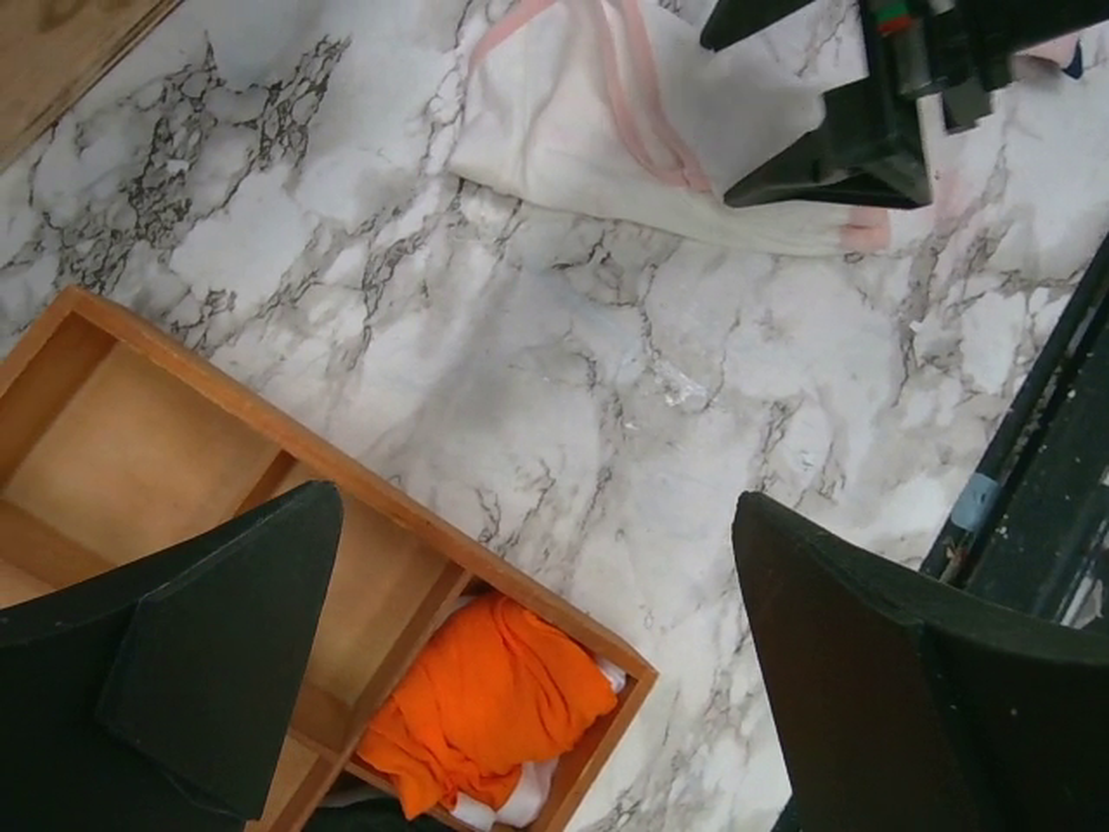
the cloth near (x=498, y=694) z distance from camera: 26 cm
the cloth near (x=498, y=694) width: 8 cm
